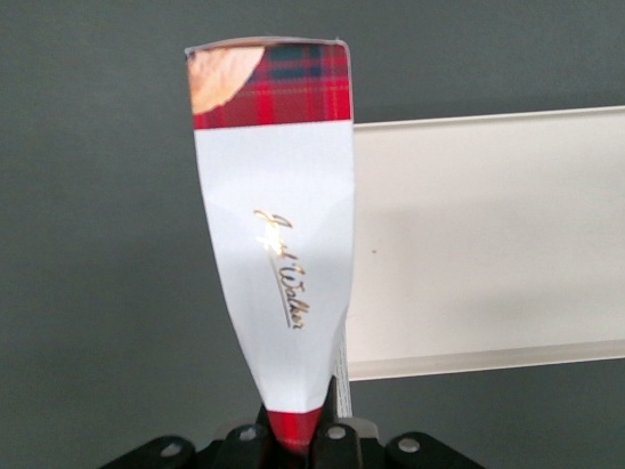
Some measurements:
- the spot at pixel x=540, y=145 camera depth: 45 cm
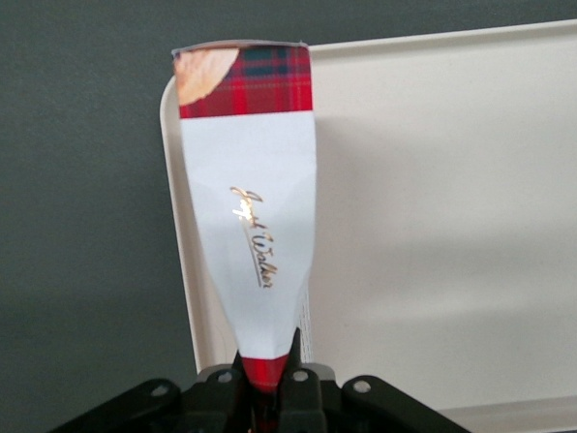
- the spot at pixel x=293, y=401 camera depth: 10 cm
